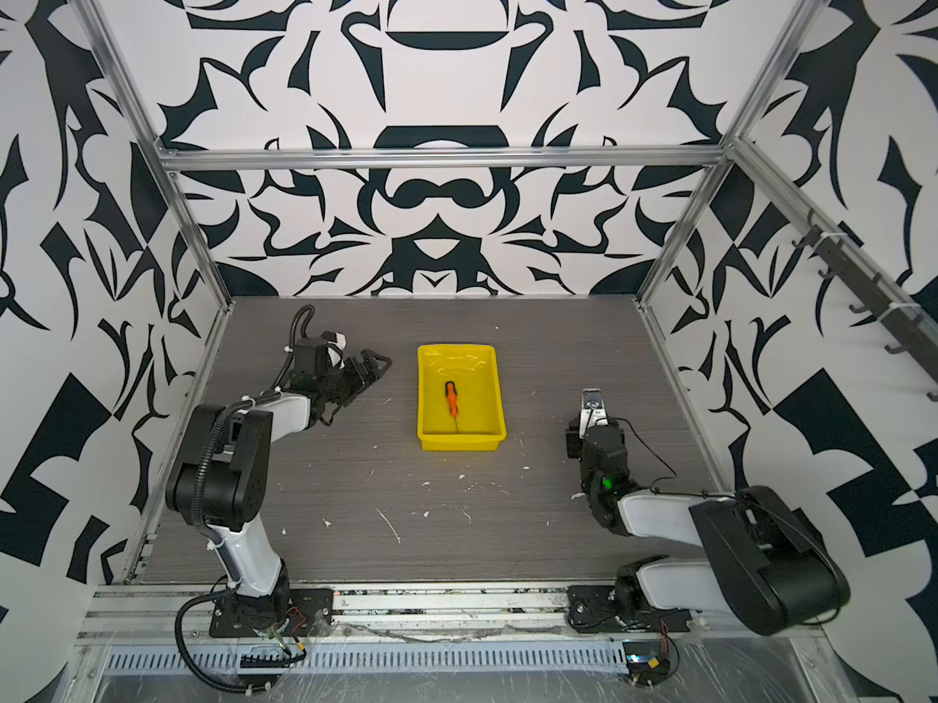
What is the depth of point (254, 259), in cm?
118.7
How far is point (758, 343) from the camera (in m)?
0.876
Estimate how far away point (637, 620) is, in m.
0.685
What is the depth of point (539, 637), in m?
0.733
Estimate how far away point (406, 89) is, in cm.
86.7
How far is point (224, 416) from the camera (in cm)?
55.2
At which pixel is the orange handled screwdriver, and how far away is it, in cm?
(450, 386), 102.4 cm
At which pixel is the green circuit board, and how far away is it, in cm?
(645, 660), 72.0 cm
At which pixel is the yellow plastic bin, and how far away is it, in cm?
(473, 369), 108.1 cm
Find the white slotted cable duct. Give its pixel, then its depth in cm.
(141, 658), 71.6 cm
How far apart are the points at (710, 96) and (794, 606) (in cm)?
90.1
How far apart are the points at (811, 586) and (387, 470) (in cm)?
66.1
